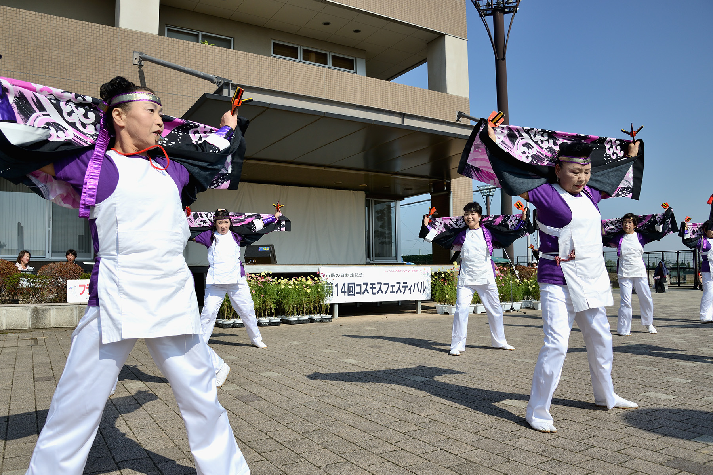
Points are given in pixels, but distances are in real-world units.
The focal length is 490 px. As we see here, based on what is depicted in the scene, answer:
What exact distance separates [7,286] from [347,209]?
13.5 metres

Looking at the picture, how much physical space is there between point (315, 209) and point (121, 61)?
9398 millimetres

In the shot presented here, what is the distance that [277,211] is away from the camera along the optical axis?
28.1 feet

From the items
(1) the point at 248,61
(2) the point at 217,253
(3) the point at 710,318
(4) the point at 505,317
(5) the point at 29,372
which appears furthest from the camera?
(1) the point at 248,61

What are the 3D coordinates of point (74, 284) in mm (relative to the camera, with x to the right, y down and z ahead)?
(-6092, 1015, 10586)

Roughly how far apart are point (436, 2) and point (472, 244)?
1429 centimetres

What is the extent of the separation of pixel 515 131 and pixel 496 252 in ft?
92.5

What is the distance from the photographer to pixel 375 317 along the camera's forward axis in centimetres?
1323

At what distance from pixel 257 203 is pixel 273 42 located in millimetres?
6029

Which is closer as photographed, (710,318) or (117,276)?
(117,276)

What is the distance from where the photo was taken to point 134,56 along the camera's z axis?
44.5 feet

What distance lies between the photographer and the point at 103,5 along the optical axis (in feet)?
49.6

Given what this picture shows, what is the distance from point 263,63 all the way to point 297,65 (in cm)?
122

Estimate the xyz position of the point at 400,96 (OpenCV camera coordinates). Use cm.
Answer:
(161, -519, 1802)

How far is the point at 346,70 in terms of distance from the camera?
19281 millimetres

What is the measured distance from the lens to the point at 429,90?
60.5ft

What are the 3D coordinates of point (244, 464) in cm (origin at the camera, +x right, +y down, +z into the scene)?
(-56, 115, 248)

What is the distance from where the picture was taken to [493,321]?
7484mm

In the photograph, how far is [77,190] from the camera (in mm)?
2623

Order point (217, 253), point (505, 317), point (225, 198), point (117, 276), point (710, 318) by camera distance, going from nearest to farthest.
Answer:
point (117, 276) → point (217, 253) → point (710, 318) → point (505, 317) → point (225, 198)

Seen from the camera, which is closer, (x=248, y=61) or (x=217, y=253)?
(x=217, y=253)

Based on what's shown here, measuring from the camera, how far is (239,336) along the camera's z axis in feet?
31.0

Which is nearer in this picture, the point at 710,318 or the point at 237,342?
the point at 237,342
